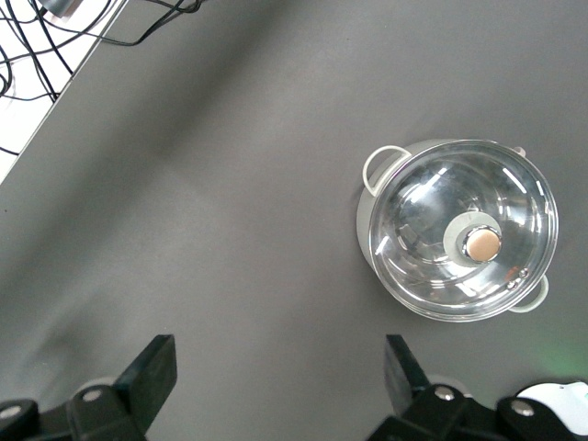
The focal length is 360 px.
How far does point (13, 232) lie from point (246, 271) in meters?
0.418

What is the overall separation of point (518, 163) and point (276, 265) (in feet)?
1.264

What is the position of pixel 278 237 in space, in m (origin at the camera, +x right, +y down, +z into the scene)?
(-0.030, 0.026, 0.603)

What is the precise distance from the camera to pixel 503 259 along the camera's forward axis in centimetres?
49.5

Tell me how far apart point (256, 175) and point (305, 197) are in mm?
88

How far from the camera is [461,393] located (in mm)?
105

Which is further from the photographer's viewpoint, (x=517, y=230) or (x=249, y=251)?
(x=249, y=251)

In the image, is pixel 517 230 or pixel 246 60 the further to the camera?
pixel 246 60

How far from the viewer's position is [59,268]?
62.8 centimetres

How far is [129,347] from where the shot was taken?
0.648 m

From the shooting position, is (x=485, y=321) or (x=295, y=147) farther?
(x=485, y=321)

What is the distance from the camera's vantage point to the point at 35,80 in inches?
22.70

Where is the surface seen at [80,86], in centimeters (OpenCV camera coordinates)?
(-35.3, -22.1, 57.5)

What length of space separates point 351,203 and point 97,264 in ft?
1.493

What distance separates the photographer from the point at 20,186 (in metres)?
0.606

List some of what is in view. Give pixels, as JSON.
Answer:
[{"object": "glass lid", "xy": [464, 242]}]

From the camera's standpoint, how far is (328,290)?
2.020 ft

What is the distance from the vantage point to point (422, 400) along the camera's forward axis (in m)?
0.104
